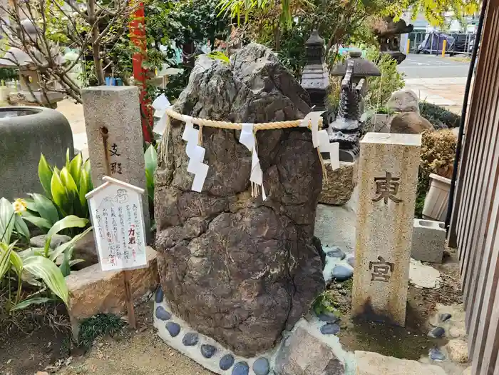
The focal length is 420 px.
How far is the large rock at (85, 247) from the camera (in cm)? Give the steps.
Edge pixels: (88, 231), (88, 266)
True size: about 28.5 cm
Apparent size = 266 - 231 = 35 px
Depth = focal length * true size / apparent size = 420 * 28.5 / 35 = 342.0 cm
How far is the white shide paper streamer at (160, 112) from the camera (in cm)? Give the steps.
Edge pixels: (164, 93), (154, 133)
True size: about 27.9 cm
Apparent size = sqrt((164 - 154)^2 + (133 - 93)^2) = 41 px
Depth = focal length * true size / apparent size = 420 * 27.9 / 41 = 285.8 cm
